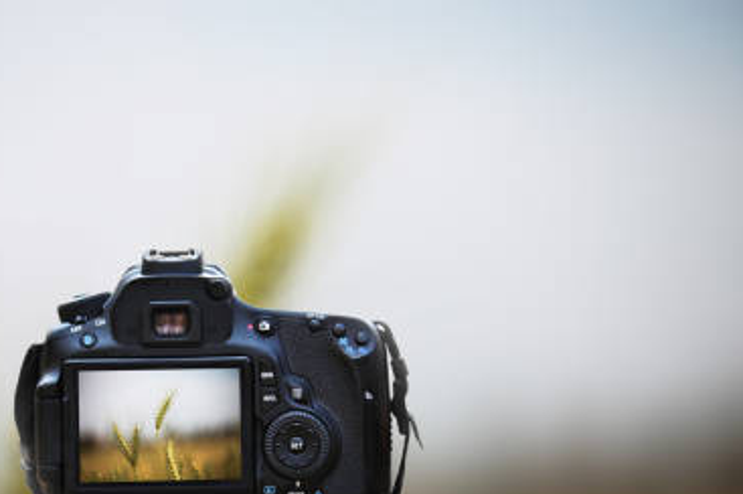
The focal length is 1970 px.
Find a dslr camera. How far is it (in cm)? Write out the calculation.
Pixel: (203, 399)
Edges: (17, 391), (389, 412)
Size in the image = √((389 − 17)² + (412 − 391)²) = 373 px
Real size ≈ 14.0 cm
Depth = focal length × real size / size in the image = 1970 × 14.0 / 373 = 73.9 cm
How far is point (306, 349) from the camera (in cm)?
74.8
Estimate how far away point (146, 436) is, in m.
0.73
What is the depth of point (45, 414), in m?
0.73
